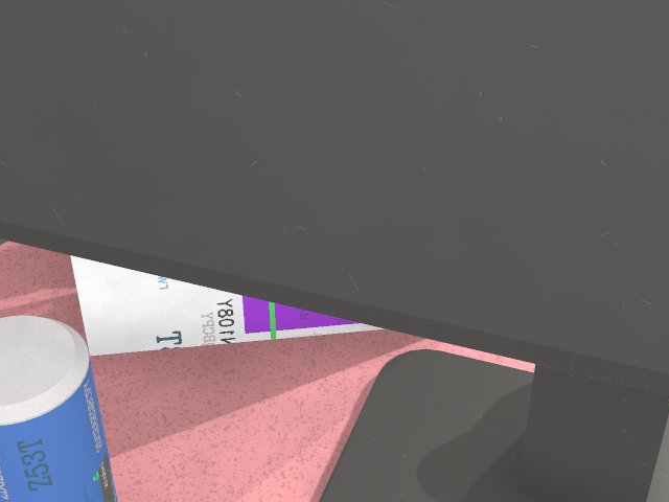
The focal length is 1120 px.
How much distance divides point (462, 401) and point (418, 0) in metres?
0.241

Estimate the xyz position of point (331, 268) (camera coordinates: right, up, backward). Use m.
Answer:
(-0.001, -0.007, -0.441)

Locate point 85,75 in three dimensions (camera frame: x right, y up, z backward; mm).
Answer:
(-94, 66, -426)

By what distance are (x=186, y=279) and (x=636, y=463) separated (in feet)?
0.667

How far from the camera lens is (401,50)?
372 millimetres

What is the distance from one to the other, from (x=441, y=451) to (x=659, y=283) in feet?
0.534

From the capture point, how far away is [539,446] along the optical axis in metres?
0.475

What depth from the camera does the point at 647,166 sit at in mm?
366

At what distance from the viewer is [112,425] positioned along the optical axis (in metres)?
0.545

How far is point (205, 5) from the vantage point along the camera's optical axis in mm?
389

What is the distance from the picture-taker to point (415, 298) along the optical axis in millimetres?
436

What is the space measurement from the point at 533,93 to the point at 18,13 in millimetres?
194

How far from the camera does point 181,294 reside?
1.852 feet

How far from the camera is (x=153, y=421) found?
54.7cm

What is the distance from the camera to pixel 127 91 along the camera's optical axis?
424 mm

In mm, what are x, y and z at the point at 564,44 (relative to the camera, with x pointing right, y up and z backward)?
(73, 65, -350)

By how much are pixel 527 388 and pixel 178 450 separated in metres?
0.172

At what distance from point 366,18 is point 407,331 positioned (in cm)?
13.6
